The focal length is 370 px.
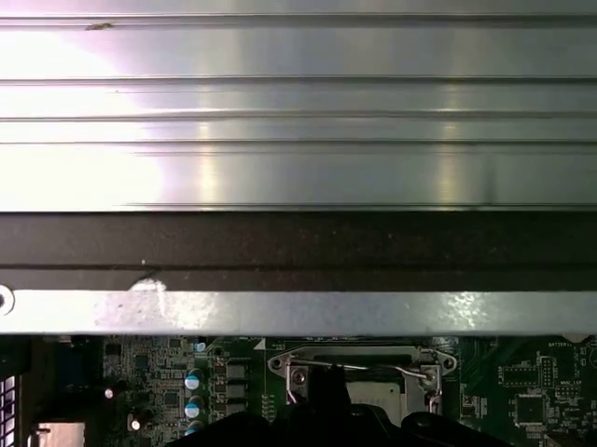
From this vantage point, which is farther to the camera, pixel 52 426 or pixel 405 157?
pixel 405 157

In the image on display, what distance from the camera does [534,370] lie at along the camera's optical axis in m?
0.202

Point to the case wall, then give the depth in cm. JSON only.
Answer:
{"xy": [298, 312], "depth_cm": 5.5}

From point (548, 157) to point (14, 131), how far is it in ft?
1.118

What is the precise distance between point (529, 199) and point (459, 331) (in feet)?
0.723

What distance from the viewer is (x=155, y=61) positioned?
0.766 feet

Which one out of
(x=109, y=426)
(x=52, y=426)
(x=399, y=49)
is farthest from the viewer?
(x=399, y=49)

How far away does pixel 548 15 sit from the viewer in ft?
0.728

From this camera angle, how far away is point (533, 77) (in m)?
0.228

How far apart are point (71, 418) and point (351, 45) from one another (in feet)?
0.845

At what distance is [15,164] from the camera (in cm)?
23.5

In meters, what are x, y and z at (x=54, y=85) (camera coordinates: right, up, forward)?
(-0.156, 0.092, 0.234)

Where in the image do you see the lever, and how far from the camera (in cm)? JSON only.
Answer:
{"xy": [373, 368], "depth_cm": 19.9}

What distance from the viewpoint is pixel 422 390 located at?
195 millimetres

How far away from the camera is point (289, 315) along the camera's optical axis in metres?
0.055

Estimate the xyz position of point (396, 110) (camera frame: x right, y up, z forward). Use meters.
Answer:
(0.063, 0.075, 0.233)

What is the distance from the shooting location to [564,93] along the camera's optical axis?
0.228m

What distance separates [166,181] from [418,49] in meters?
0.181

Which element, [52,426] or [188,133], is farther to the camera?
[188,133]
